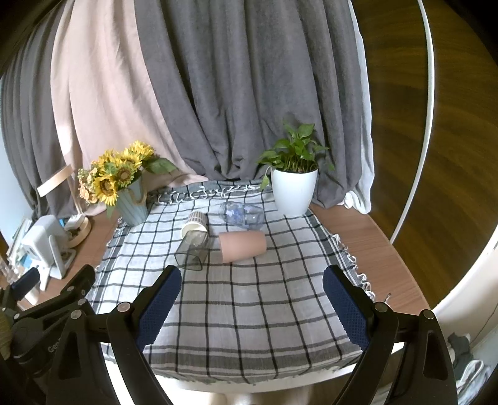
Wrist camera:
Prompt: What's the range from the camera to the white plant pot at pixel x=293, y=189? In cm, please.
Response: 50.4 cm

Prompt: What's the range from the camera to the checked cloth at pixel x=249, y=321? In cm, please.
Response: 31.8 cm

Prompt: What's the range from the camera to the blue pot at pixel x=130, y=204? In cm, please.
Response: 52.8 cm

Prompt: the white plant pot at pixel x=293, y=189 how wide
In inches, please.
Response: 4.5 in

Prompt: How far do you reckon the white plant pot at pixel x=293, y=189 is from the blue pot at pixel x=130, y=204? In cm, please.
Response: 50.1 cm

